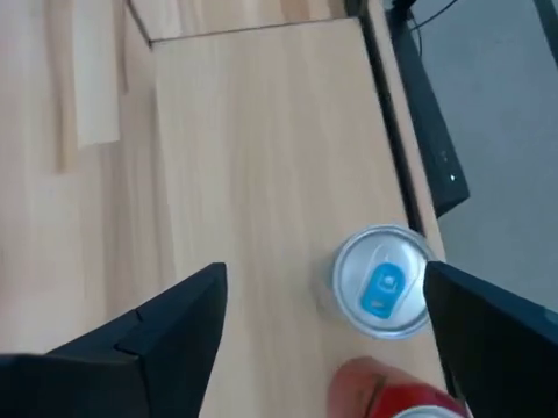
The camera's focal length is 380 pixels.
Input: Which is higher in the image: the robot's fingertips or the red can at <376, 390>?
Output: the robot's fingertips
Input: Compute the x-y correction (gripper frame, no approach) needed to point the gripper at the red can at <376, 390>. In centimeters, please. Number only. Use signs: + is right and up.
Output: (+3.2, -10.3)
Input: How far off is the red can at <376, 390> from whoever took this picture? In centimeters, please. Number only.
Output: 19.8
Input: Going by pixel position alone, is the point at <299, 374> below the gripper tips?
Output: yes
